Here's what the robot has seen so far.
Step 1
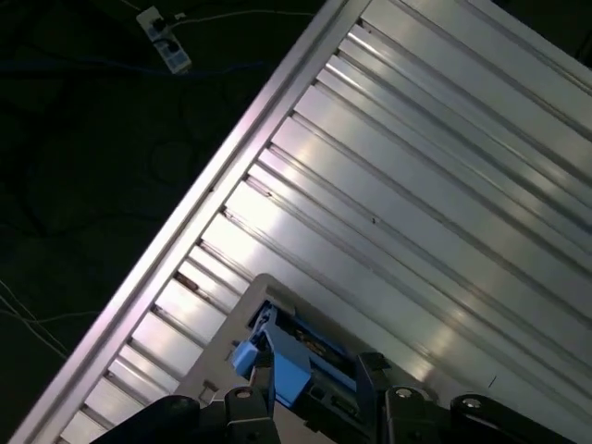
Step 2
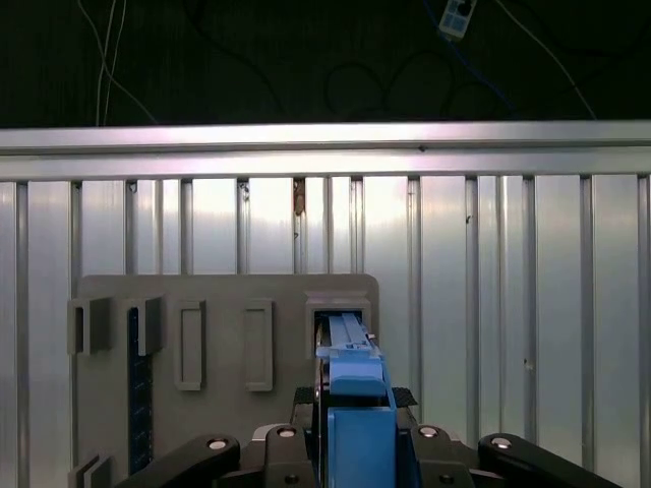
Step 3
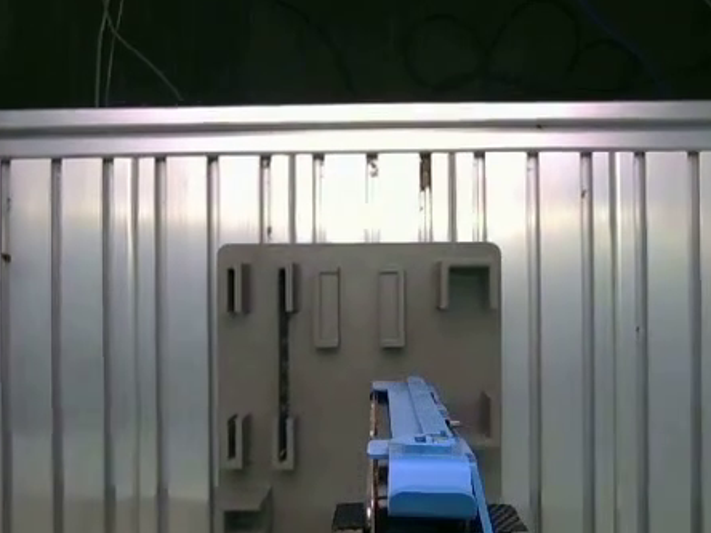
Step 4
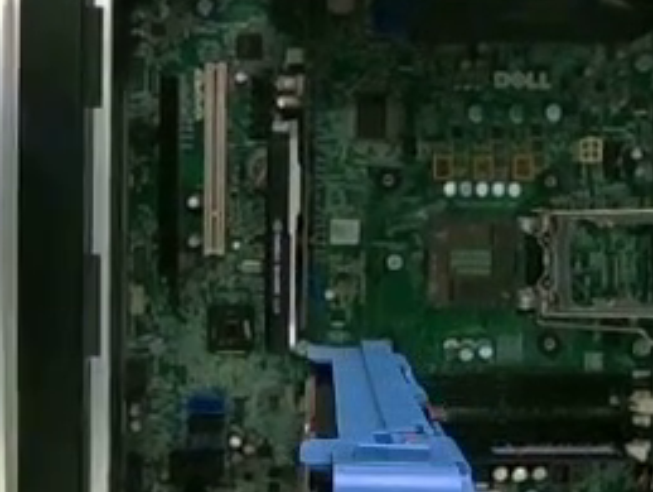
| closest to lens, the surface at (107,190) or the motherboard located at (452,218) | the surface at (107,190) |
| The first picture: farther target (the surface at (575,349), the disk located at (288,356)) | the surface at (575,349) |
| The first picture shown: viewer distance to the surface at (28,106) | 118.5 cm |
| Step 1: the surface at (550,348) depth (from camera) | 36.4 cm |
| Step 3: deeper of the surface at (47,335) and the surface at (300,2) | the surface at (300,2) |
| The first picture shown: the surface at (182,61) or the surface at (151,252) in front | the surface at (151,252) |
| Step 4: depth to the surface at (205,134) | 44.9 cm |
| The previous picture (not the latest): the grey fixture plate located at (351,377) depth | 46.2 cm |
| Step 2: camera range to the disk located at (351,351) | 15.0 cm |
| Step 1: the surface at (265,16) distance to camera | 121.3 cm |
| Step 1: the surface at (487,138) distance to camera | 37.2 cm |
